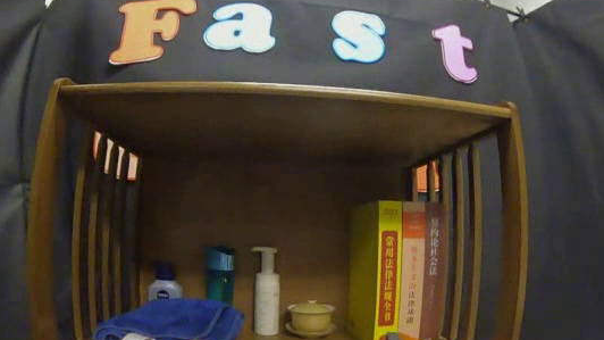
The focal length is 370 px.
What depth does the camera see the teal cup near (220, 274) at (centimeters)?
65.6 cm.

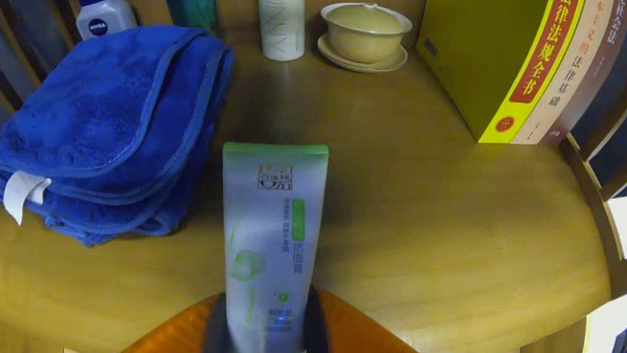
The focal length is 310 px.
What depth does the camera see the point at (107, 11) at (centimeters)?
24.4 cm.

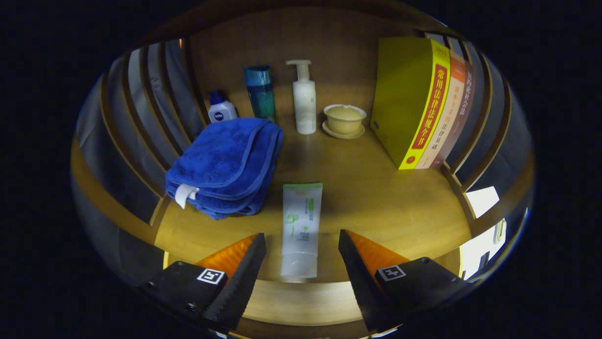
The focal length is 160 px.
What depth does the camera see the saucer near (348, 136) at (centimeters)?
32.7 cm.

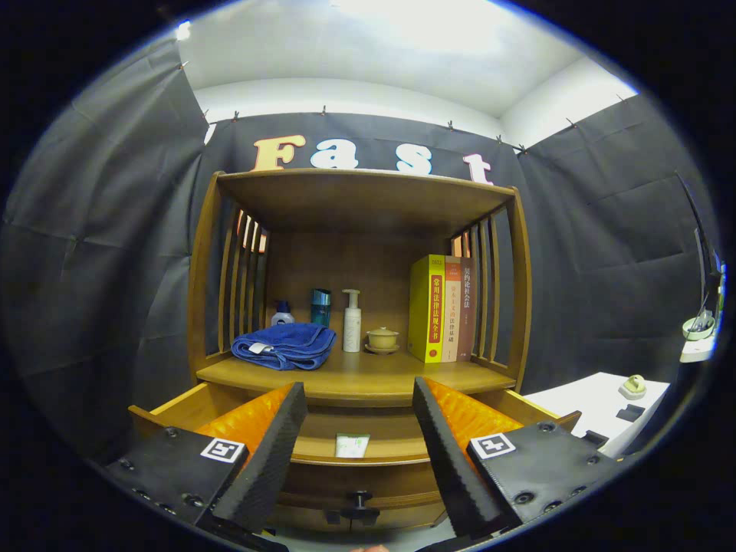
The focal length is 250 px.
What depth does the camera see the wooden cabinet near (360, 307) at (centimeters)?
73.8 cm.

